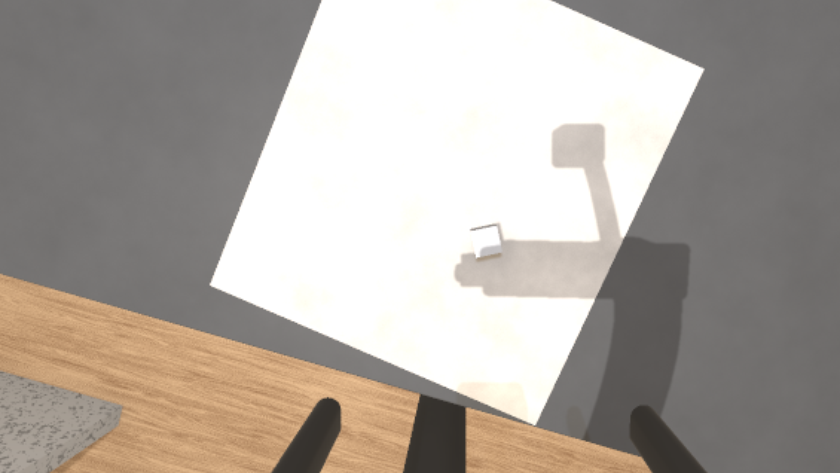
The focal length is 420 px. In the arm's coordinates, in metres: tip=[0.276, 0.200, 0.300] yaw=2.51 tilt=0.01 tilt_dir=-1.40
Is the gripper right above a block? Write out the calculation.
Block: at (485, 240)
Where the gripper would land: (473, 280)
Gap right in the image ≈ 0.009 m
Gap up in the image ≈ 0.040 m
Image right, in the arm's axes = (cos(yaw), sin(yaw)) = (cos(2.51), sin(2.51)) = (-0.807, 0.590)
Image up, in the arm's axes = (-sin(yaw), cos(yaw)) = (-0.590, -0.807)
Move = gap right * image right + gap up * image up = 0.009 * (-0.807, 0.590) + 0.040 * (-0.590, -0.807) = (-0.031, -0.027) m
Goal = tip + move = (0.276, 0.200) + (-0.031, -0.027) = (0.245, 0.173) m
Length of the move = sqrt((-0.031)^2 + (-0.027)^2) = 0.041 m
Lined up (within 0.02 m)? 0.041 >= 0.02, so no
